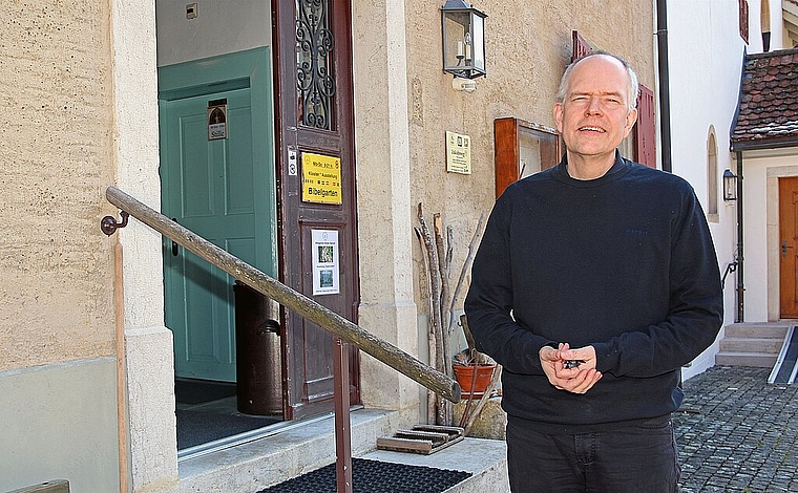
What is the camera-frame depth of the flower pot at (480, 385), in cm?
514.5
